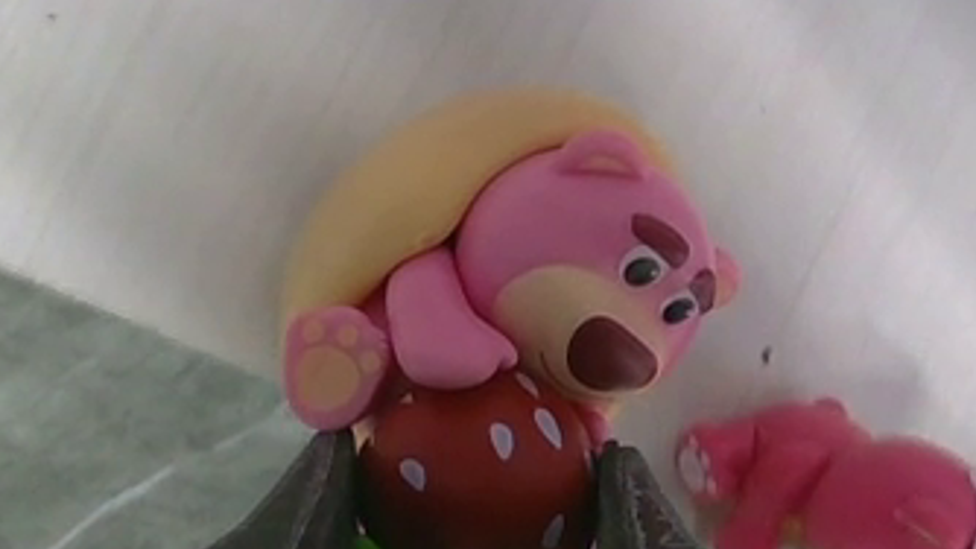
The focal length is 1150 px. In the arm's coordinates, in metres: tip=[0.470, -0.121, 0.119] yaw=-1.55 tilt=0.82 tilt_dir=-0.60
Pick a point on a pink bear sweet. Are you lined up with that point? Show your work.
Pink bear sweet: pixel (580, 275)
Going straight down, the gripper lands at: (375, 375)
Error right in the picture ~ 0.005 m
Error up in the picture ~ 0.025 m
Picture right, in the arm's axes = (cos(yaw), sin(yaw)) = (cos(-1.55), sin(-1.55)) = (0.021, -1.000)
Picture up, in the arm's axes = (-sin(yaw), cos(yaw)) = (1.000, 0.021)
Move = error right * picture right + error up * picture up = 0.005 * (0.021, -1.000) + 0.025 * (1.000, 0.021) = (0.025, -0.004) m
Goal = tip + move = (0.470, -0.121) + (0.025, -0.004) = (0.495, -0.125) m
Length of the move = sqrt(0.025**2 + (-0.004)**2) = 0.025 m
Lined up (within 0.02 m)? 0.025 >= 0.02, so no
